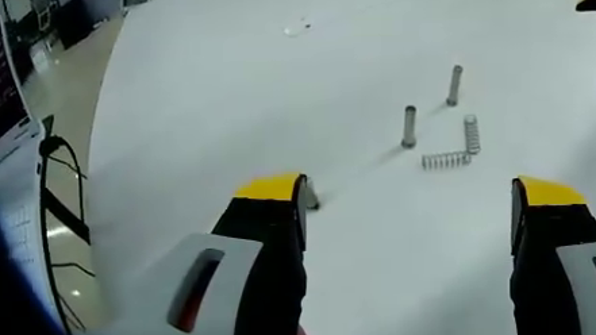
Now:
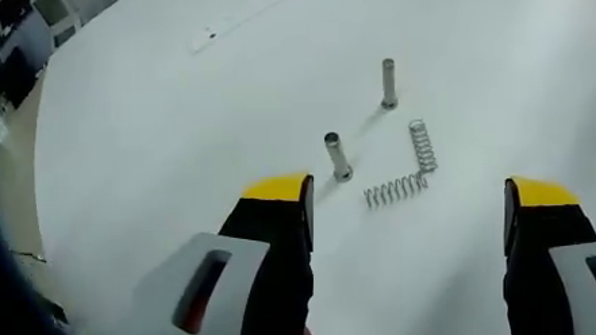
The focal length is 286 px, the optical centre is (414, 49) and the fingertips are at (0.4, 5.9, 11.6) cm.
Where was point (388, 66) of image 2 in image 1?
[457, 71]
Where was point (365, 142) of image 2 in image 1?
[428, 125]
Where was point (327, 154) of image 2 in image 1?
[403, 122]
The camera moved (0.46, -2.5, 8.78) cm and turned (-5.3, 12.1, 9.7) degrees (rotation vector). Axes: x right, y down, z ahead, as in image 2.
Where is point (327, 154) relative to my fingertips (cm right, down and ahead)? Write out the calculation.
Match in image 1: (403, 122)
Lens distortion: too large to triangulate
Depth ≈ 24.2 cm
Right of the camera ≈ -7.9 cm
Down from the camera ≈ 9.7 cm
Offset = (right, down, depth) - fingertips = (-7.9, 9.7, 24.2) - (0.4, 5.9, 11.6) = (-8.3, 3.8, 12.6) cm
Between the fingers? no
